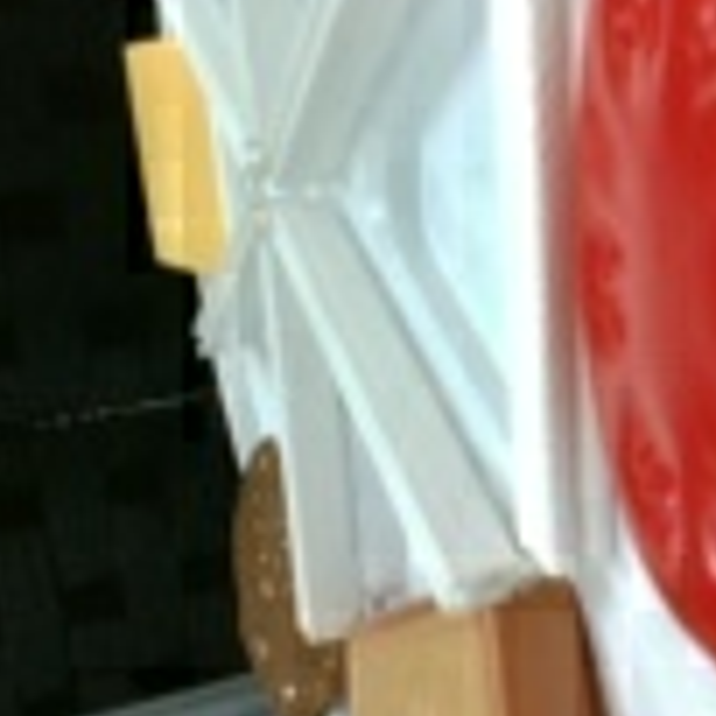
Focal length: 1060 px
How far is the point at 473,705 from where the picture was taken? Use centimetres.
~13.7 cm
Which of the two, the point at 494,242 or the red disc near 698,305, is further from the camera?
the point at 494,242
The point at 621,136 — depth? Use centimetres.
~9.4 cm
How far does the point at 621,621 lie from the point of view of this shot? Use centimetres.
~12.7 cm
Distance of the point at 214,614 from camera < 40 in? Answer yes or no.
yes
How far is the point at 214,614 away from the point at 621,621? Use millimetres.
~644 mm
